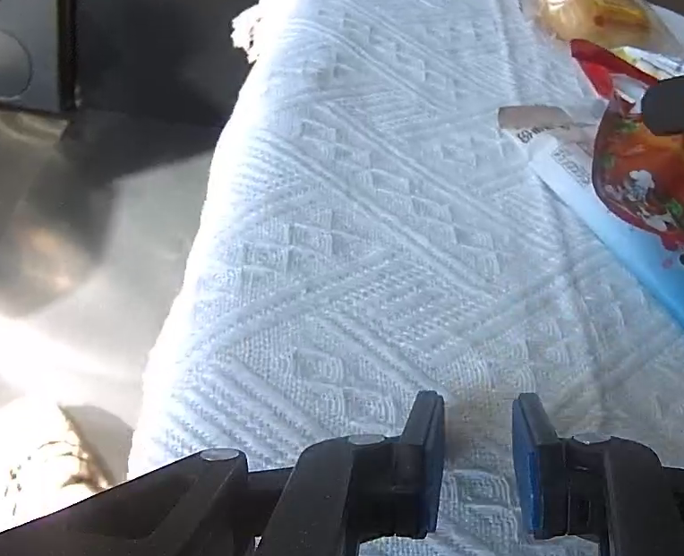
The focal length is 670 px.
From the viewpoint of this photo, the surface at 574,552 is 154 millimetres away.
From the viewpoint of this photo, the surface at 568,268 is 229 millimetres away.
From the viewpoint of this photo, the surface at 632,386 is 196 millimetres away.
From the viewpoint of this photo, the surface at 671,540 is 68 millimetres away.
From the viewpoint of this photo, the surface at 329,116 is 262 millimetres away.
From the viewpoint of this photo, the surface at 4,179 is 945 millimetres away.
